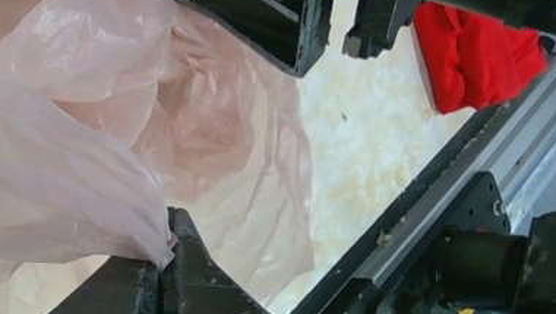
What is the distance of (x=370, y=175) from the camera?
0.502 metres

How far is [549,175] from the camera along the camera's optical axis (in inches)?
27.58

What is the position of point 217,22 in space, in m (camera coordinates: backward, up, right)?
(-0.260, 0.056, -0.026)

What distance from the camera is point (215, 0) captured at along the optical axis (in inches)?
10.09

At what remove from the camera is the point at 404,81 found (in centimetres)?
53.4

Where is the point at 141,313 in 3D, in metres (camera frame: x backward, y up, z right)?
(-0.088, -0.022, -0.020)

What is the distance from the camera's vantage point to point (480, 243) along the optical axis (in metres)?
0.523

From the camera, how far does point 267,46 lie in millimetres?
251

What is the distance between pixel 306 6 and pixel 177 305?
15.7 centimetres

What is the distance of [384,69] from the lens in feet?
1.689

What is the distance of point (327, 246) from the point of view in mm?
467

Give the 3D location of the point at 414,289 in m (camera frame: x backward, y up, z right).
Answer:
(-0.522, -0.104, 0.103)

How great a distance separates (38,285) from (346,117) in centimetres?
26.3

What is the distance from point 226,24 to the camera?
258 millimetres

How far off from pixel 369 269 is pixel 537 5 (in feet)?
1.011
